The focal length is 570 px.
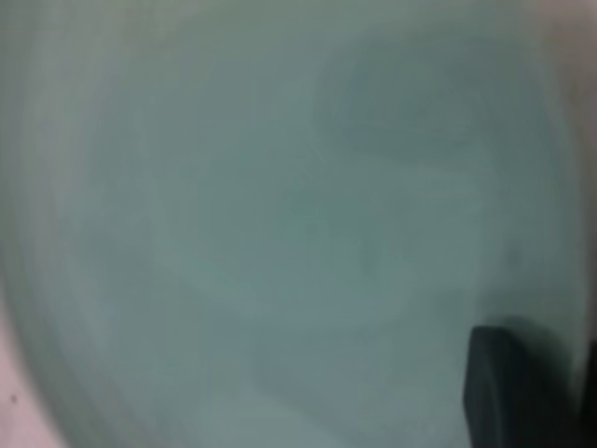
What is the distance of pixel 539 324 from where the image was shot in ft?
0.40

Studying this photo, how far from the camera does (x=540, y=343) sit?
0.12 metres

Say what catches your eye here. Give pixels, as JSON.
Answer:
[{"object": "plate", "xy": [281, 225]}]

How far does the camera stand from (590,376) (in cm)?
10.7

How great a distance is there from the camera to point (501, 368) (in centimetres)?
10.5

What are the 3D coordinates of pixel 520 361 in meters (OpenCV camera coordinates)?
(0.044, 0.026, 0.111)

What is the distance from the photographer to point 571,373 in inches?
4.44

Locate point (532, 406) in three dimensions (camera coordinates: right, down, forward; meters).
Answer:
(0.039, 0.029, 0.094)

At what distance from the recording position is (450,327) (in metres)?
0.13

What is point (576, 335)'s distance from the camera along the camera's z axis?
0.12 metres

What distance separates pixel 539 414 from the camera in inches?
3.62
